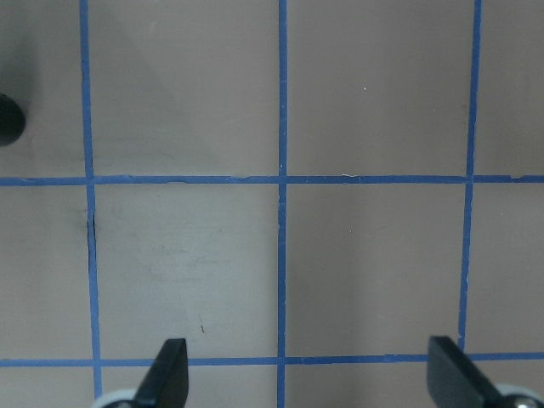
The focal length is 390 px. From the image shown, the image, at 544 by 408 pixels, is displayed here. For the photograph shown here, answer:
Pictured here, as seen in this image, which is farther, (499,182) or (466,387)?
(499,182)

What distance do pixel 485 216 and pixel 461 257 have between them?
0.061 metres

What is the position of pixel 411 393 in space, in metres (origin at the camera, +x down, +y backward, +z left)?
(0.256, -0.527, -0.183)

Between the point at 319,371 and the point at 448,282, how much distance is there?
0.679 feet

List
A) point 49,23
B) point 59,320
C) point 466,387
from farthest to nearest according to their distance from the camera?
point 59,320
point 49,23
point 466,387

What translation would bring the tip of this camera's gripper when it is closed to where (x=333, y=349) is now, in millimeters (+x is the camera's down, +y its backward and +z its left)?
(135, -358, -64)

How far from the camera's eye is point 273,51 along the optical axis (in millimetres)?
484

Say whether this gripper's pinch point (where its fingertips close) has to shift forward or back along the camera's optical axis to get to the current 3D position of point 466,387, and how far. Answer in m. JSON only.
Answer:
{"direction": "back", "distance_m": 0.044}

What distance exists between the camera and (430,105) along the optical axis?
0.496 metres

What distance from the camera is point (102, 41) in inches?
18.76

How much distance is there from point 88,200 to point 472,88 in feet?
1.647

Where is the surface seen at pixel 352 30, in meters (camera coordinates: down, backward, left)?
(-0.214, -0.485, -0.094)

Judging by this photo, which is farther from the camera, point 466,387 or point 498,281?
point 498,281

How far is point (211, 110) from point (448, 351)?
0.416 metres

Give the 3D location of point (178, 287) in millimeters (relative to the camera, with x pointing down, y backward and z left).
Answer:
(108, -505, 126)

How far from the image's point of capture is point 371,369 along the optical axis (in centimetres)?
52.3

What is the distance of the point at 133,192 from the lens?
1.618 feet

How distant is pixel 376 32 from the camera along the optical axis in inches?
19.13

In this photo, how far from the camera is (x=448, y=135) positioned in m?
0.499

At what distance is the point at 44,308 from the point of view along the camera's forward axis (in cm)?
50.2

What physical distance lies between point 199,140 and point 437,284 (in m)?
0.359

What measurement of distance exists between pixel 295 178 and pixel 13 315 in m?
0.402

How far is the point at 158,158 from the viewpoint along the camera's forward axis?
0.491 metres

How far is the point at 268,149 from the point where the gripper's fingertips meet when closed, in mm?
357

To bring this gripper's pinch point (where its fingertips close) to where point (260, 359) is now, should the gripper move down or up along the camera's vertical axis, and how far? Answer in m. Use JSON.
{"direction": "down", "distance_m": 0.147}

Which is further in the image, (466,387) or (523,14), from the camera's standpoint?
(523,14)

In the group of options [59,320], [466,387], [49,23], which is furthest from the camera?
[59,320]
